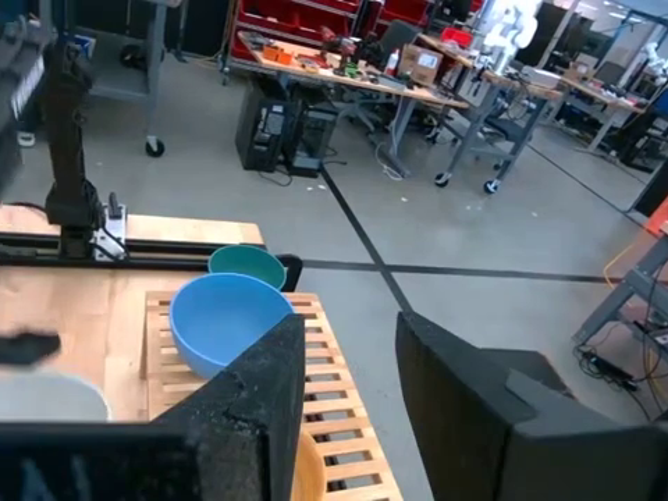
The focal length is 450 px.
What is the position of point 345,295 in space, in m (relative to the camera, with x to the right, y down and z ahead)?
(0.057, 0.237, 2.372)

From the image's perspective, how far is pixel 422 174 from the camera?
406.4 centimetres

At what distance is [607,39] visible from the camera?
5.78 meters

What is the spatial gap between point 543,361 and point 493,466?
266.0cm

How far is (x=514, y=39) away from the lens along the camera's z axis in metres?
3.30

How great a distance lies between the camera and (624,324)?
275.7cm

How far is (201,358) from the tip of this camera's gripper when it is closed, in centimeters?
37.7

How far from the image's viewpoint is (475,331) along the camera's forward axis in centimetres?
245.5

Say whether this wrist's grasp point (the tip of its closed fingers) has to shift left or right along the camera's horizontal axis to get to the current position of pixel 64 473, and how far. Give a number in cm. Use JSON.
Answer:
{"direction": "left", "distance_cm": 2.5}

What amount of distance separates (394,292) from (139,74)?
224.4cm

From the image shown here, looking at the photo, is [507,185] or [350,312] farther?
[507,185]

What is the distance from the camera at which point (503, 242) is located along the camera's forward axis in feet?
11.33

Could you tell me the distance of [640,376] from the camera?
8.300 feet

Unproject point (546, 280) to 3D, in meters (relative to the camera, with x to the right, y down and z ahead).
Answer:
(1.456, 0.207, 3.191)

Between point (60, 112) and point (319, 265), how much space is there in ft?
6.51

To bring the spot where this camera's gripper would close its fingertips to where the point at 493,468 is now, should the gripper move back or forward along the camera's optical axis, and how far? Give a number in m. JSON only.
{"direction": "back", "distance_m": 0.046}

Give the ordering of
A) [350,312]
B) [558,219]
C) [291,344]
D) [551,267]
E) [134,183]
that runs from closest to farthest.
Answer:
[291,344], [350,312], [134,183], [551,267], [558,219]

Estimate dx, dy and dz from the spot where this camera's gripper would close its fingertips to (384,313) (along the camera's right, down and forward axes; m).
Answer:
(0.254, 0.308, 2.242)

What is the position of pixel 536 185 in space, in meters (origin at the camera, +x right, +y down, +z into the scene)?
(2.073, -0.666, 4.764)

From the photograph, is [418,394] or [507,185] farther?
[507,185]

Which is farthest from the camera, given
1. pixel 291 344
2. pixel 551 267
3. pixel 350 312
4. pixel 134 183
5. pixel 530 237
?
pixel 530 237

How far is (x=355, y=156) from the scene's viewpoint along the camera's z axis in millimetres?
3954

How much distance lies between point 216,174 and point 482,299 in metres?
1.89

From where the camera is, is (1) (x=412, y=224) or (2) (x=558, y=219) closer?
(1) (x=412, y=224)

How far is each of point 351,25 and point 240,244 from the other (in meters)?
4.14

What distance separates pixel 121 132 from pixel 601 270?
3750 millimetres

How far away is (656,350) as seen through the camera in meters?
2.46
